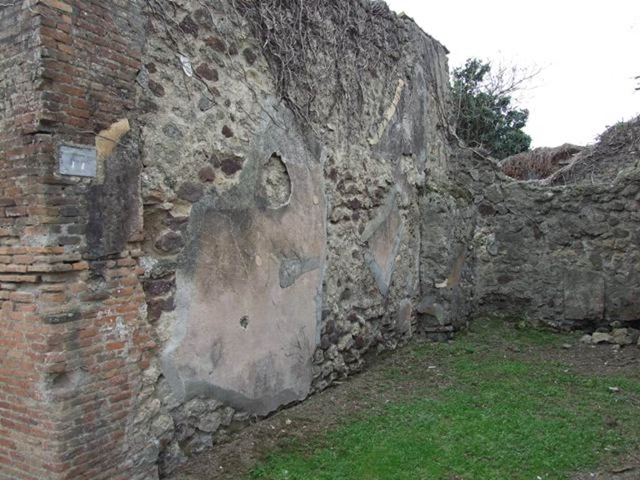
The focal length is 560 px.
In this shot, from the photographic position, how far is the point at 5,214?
9.73 ft

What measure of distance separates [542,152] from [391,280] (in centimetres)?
776

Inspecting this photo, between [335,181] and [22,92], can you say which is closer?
[22,92]

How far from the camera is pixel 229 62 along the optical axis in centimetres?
399

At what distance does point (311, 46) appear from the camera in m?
4.92

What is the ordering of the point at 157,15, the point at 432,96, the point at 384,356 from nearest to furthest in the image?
the point at 157,15
the point at 384,356
the point at 432,96

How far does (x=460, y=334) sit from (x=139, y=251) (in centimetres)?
458

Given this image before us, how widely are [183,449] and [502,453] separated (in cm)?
209

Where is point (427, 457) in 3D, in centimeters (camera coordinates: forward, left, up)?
(374, -71, -144)

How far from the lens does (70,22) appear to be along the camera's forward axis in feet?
9.52

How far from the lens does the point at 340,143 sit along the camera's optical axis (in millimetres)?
5270

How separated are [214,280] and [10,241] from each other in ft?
4.12

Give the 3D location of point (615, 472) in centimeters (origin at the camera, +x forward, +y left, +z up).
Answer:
(350, -183, -144)

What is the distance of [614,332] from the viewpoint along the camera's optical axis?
21.2 feet

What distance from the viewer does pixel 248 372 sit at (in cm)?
407

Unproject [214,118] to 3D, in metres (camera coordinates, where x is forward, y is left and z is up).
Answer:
(3.84, 0.72, 0.83)

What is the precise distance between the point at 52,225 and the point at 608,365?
528 centimetres

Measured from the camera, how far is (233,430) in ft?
13.0

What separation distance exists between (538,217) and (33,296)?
240 inches

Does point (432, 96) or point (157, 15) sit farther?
point (432, 96)

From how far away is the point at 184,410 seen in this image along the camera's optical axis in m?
3.57

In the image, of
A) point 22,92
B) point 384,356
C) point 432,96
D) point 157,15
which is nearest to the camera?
point 22,92

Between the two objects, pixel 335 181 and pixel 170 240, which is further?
pixel 335 181
